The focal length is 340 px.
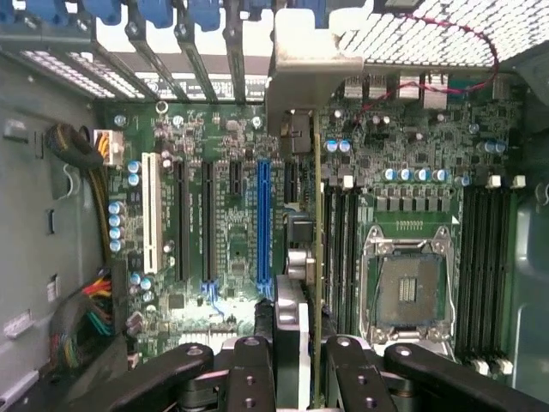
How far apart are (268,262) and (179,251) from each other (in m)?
0.07

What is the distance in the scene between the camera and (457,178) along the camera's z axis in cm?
26.5

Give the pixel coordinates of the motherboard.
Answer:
(227,257)

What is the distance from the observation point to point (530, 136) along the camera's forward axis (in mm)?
254

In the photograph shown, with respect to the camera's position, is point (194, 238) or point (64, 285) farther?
point (194, 238)

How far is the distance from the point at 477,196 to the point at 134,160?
0.27 metres

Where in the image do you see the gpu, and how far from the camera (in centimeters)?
[298, 296], 12.9 centimeters

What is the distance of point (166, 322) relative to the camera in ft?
0.85

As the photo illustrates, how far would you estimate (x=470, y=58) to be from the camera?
0.21m

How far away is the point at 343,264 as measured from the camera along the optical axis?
26.4cm

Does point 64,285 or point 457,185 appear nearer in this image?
point 64,285

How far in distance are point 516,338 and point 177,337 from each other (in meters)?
0.27

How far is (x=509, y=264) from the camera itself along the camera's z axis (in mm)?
274

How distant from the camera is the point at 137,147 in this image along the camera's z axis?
0.810ft

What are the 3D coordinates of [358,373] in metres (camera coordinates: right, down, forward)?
(0.022, 0.042, 0.085)

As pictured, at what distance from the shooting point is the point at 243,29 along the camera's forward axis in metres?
0.14

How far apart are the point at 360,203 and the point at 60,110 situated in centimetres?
21.2

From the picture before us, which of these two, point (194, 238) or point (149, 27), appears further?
point (194, 238)

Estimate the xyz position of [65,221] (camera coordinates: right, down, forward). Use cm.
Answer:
(-12.8, 0.7, 20.6)

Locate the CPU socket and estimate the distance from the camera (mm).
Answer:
[410, 284], 269 mm
